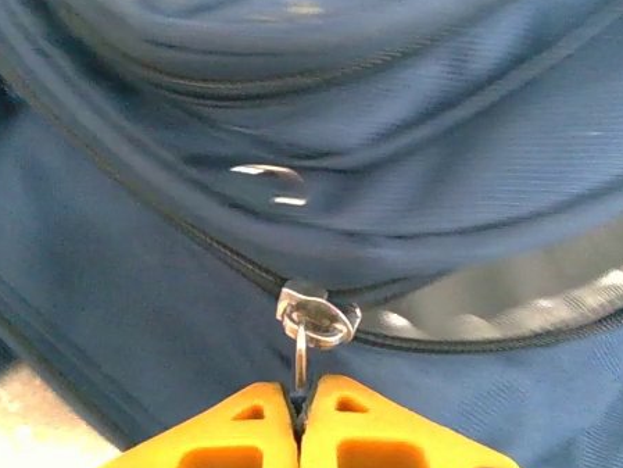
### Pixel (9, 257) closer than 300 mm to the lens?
yep

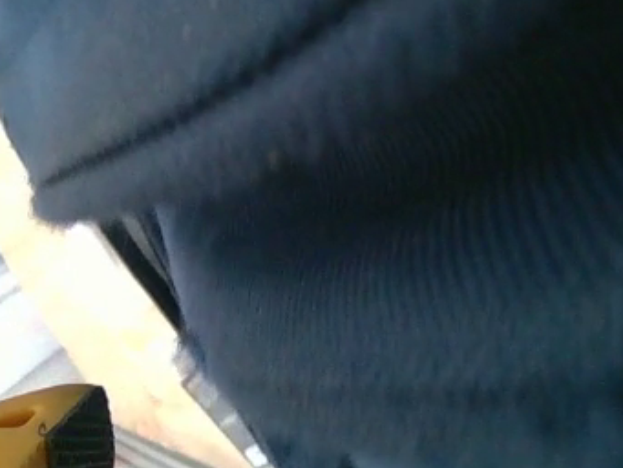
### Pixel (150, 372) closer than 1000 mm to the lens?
yep

